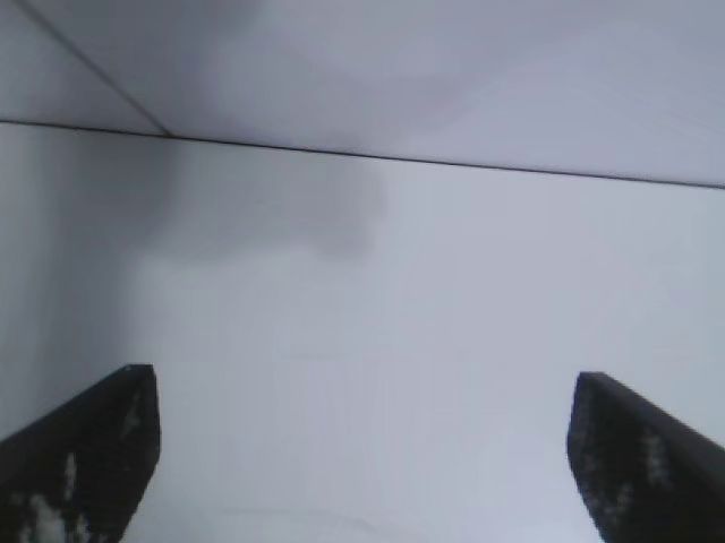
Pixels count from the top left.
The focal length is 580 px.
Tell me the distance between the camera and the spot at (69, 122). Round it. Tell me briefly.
29 centimeters.

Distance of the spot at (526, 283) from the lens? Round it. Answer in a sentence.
It's 28 centimeters away.

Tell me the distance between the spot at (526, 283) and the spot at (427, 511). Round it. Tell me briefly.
Roughly 12 centimeters.

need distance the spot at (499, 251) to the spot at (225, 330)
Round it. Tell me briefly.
About 14 centimeters.

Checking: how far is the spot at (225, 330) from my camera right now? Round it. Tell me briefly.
28 centimeters.

